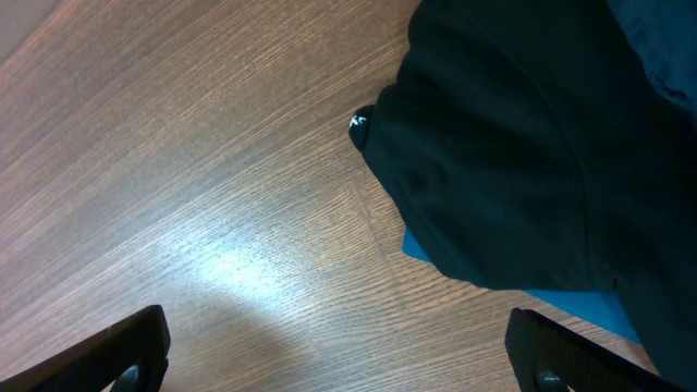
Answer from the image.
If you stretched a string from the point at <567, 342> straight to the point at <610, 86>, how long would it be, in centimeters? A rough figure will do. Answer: 16 centimeters
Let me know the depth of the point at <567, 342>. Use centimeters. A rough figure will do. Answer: It's roughly 7 centimeters from the lens.
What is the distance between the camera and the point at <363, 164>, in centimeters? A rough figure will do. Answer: It's roughly 24 centimeters from the lens.
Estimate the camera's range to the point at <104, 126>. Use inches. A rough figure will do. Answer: Depth: 12 inches.
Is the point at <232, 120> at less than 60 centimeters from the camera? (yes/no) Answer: Yes
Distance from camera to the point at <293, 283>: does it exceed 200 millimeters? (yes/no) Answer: Yes
